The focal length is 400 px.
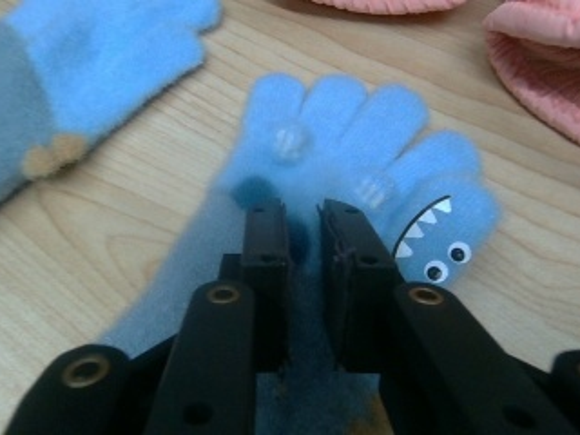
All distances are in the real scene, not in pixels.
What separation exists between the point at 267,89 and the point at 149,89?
0.135 ft

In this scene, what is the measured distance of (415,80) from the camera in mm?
151

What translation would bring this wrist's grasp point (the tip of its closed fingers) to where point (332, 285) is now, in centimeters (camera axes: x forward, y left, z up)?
(-3.1, -0.8, -0.8)

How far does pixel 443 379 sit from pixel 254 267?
3.4cm

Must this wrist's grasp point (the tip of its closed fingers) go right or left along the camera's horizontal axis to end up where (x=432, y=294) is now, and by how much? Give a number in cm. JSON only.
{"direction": "right", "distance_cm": 2.4}

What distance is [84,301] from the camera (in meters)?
0.105

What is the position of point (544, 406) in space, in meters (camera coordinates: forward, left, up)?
(0.048, -0.030, -0.022)

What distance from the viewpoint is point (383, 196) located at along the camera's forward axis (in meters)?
0.103

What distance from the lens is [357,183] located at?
0.104 metres

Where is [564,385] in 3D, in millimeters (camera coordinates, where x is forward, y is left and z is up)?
(56, -37, -23)

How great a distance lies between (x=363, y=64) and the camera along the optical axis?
6.04 inches

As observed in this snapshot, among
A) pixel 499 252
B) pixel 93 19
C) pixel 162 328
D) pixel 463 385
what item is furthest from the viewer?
pixel 93 19

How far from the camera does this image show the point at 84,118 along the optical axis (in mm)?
123

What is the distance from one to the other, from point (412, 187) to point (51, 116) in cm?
11.1

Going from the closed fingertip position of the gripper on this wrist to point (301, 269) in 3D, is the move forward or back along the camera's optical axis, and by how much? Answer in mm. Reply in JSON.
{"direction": "back", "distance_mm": 19}

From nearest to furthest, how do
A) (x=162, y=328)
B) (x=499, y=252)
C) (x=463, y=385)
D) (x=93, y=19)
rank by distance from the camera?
1. (x=463, y=385)
2. (x=162, y=328)
3. (x=499, y=252)
4. (x=93, y=19)

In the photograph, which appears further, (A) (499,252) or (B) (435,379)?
(A) (499,252)

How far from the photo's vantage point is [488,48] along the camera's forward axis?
0.492 ft

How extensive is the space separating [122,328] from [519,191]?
4.96 inches

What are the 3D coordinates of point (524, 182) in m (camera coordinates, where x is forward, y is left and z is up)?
(0.133, -0.076, 0.012)

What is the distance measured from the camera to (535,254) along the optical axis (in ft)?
0.399

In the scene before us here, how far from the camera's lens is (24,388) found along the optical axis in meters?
0.094

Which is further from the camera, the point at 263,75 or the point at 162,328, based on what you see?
the point at 263,75

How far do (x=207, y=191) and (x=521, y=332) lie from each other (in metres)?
0.096

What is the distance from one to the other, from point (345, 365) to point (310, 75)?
11.0cm

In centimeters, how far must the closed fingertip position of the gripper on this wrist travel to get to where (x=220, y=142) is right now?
4.5

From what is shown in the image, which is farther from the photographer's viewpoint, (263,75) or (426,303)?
(263,75)
